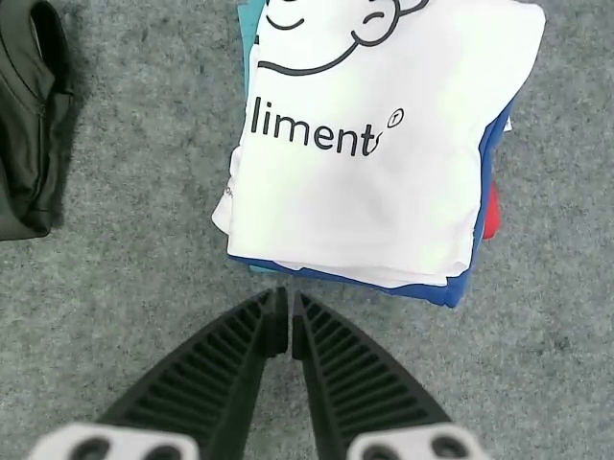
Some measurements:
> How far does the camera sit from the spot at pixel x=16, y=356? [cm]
Roughly 25.2 cm.
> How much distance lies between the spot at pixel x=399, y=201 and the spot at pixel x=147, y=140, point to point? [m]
Around 0.157 m, point to point.
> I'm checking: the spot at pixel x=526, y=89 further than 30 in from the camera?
No.
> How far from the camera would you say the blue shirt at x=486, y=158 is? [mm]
It's 236 mm away.
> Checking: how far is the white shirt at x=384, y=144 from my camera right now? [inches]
The depth is 9.0 in.
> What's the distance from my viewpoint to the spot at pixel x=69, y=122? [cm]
26.2 cm or so.
